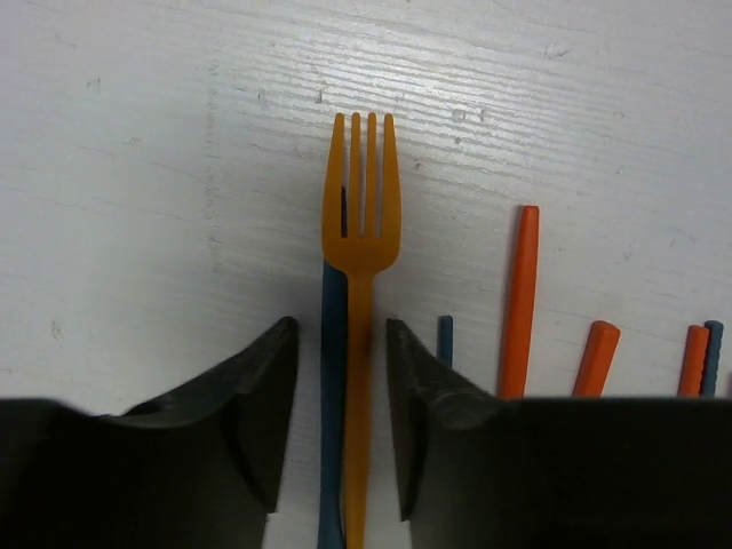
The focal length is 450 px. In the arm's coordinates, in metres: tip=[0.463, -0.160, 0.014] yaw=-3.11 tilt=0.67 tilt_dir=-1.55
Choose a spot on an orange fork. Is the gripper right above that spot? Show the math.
Orange fork: at (361, 256)
Spot straight below the gripper: (341, 329)
Gap right in the image ≈ 0.007 m
Gap up in the image ≈ 0.026 m
Image right, in the arm's axes = (cos(yaw), sin(yaw)) = (cos(-3.11), sin(-3.11)) = (-1.000, -0.032)
Image up, in the arm's axes = (-sin(yaw), cos(yaw)) = (0.032, -1.000)
Move = gap right × image right + gap up × image up = 0.007 × (-1.000, -0.032) + 0.026 × (0.032, -1.000) = (-0.006, -0.026) m
Target = tip + move = (0.463, -0.160) + (-0.006, -0.026) = (0.457, -0.186) m
Distance to move = √((-0.006)² + (-0.026)²) = 0.027 m
Lined up (within 0.02 m)? 0.027 ≥ 0.02, so no
